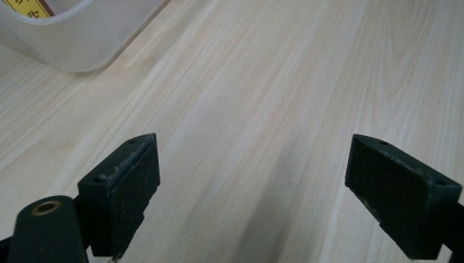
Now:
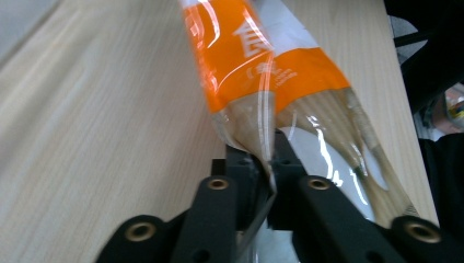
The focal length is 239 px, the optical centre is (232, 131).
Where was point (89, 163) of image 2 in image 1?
[232, 24]
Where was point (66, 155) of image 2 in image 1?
[220, 18]
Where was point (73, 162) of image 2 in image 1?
[224, 22]
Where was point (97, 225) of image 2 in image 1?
[235, 50]
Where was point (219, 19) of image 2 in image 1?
out of view
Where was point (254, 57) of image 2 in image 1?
out of view
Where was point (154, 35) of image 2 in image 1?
out of view
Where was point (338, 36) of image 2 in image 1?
out of view
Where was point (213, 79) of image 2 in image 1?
out of view
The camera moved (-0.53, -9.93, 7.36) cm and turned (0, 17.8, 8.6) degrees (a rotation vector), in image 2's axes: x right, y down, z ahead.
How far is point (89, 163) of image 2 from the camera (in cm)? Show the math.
In image 1: (232, 24)
Lens distortion: small
Corrected for the turn = (232, 24) rotated by (0, -17.8, -8.6) degrees = (138, 25)
Disparity in y = 25 − 163 = -138 px
Pixels from centre = 25 − 131 = -106 px
Depth = (focal length × move down − pixels from centre × move ahead) / disparity = (239 × (-9.93) − (-106) × 7.36) / (-138) = (-2373.27 − (-780.16)) / (-138) = -1593.11 / (-138) = 11.5 cm
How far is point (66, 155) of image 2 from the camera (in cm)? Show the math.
In image 1: (220, 18)
Lens distortion: small
Corrected for the turn = (220, 18) rotated by (0, -17.8, -8.6) degrees = (123, 18)
Disparity in y = 18 − 155 = -137 px
Pixels from centre = 18 − 131 = -113 px
Depth = (focal length × move down − pixels from centre × move ahead) / disparity = (239 × (-9.93) − (-113) × 7.36) / (-137) = (-2373.27 − (-831.68)) / (-137) = -1541.59 / (-137) = 11.3 cm
